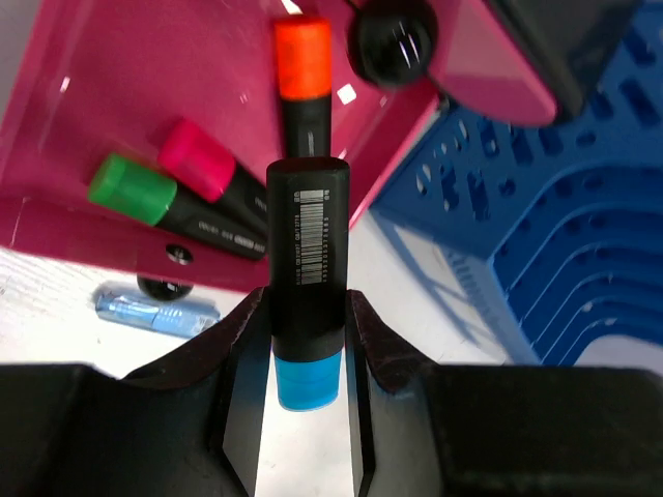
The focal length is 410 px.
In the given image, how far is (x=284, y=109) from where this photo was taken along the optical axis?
20.6cm

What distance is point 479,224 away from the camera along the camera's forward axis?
29.1cm

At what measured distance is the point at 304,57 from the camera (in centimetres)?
18.8

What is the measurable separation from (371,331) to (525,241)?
0.857 feet

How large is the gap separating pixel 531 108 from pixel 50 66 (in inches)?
7.72

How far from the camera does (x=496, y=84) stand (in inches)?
6.20

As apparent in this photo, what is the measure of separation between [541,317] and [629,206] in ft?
0.430

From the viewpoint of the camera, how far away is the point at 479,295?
33.5 centimetres

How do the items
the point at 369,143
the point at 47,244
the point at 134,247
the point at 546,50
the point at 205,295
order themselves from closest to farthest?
the point at 546,50
the point at 47,244
the point at 134,247
the point at 369,143
the point at 205,295

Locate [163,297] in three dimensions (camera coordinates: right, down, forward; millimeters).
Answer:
(-87, 24, 220)

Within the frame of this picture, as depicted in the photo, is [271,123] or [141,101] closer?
[141,101]

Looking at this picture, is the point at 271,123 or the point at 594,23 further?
the point at 271,123

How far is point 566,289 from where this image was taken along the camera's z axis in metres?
0.378

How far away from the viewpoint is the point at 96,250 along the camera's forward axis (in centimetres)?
18.9

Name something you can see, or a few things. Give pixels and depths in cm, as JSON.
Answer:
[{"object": "orange cap", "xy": [303, 57], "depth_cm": 18.8}, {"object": "green cap", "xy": [132, 189], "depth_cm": 19.1}, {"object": "blue cap", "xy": [308, 383], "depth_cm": 14.7}, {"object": "pink cap", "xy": [197, 158], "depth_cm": 19.7}]

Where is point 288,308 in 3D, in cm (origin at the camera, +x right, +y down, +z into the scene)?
(-1.2, 1.8, 13.4)

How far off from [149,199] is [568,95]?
0.185 metres

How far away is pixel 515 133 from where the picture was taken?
319mm
